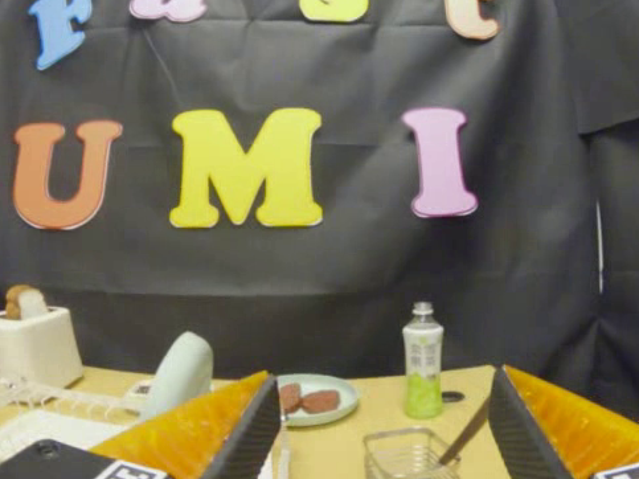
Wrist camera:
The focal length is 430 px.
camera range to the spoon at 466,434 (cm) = 32.5
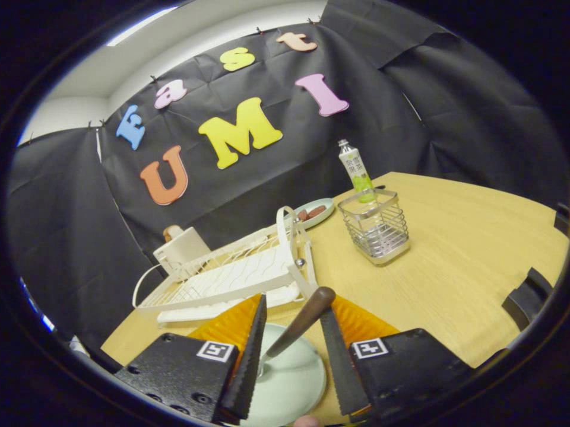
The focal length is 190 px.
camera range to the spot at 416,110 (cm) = 66.5
